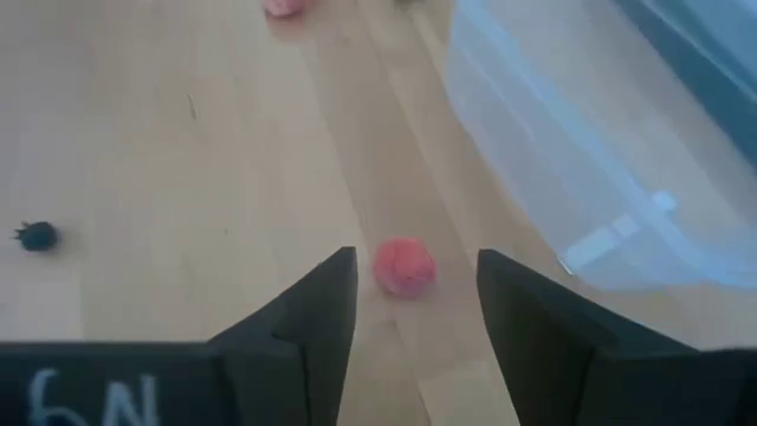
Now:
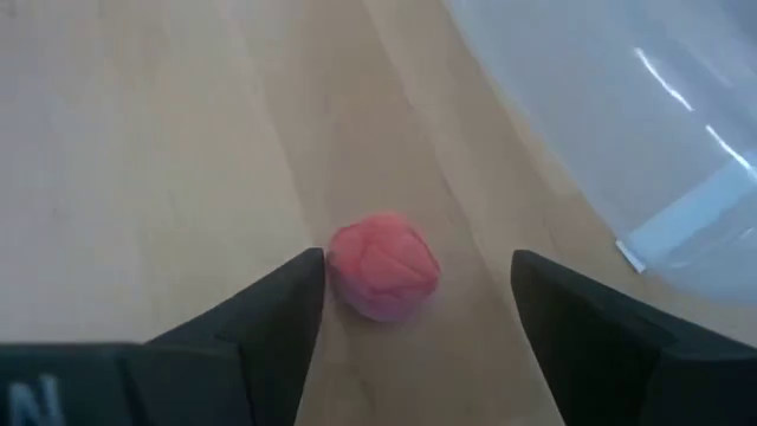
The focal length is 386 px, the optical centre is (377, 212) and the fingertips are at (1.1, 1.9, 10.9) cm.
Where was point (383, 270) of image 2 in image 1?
[406, 268]
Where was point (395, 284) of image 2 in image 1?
[414, 274]
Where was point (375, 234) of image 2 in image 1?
[401, 249]
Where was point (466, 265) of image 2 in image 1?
[457, 266]
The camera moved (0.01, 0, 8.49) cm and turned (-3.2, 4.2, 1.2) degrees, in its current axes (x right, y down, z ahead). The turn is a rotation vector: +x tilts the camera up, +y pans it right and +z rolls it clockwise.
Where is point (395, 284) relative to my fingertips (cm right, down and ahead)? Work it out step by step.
Match in image 1: (414, 274)
Lens distortion: small
Without the rotation = (414, 274) rotated by (3.2, -4.2, -1.2) degrees = (386, 251)
Parallax in y = 251 - 284 = -33 px
Pixels from centre = 251 - 212 = 39 px
Depth = (focal length * move down - pixels from centre * move ahead) / parallax = (386 * 0 - 39 * 8.49) / (-33) = (0 - 331.11) / (-33) = -331.11 / (-33) = 10.0 cm
Right of the camera = (x - centre x) * depth / focal length = (395 - 377) * 10.0 / 386 = 0.5 cm
Down from the camera = (y - centre y) * depth / focal length = (284 - 212) * 10.0 / 386 = 1.9 cm
Offset = (right, down, depth) - fingertips = (0.5, 1.9, 10.0) - (1.1, 1.9, 10.9) = (-0.6, 0.0, -0.9) cm
Between the fingers? yes
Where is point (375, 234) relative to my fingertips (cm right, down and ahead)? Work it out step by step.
Match in image 1: (401, 249)
Lens distortion: small, but there's too little parallax to triangulate reliably
Depth by eye ≈ 11.2 cm
Right of the camera = (x - centre x) * depth / focal length = (375 - 377) * 11.2 / 386 = -0.1 cm
Down from the camera = (y - centre y) * depth / focal length = (234 - 212) * 11.2 / 386 = 0.6 cm
Offset = (right, down, depth) - fingertips = (-0.1, 0.6, 11.2) - (1.1, 1.9, 10.9) = (-1.2, -1.3, 0.3) cm
Between the fingers? maybe
